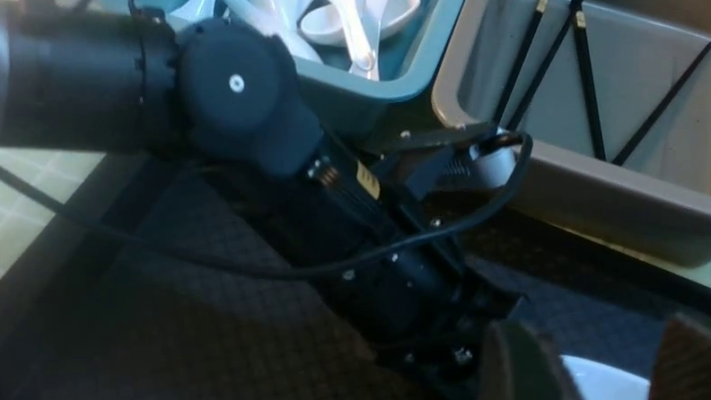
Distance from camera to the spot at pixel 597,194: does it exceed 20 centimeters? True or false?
True.
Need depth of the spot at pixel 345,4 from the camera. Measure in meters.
Roughly 0.586 meters.
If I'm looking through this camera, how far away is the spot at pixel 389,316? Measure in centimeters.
Depth: 37.0 centimeters.
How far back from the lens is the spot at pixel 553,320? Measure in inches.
About 19.1 inches.
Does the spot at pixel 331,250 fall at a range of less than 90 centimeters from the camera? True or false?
True.
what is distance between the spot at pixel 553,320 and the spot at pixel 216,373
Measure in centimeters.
Just about 19.6 centimeters.
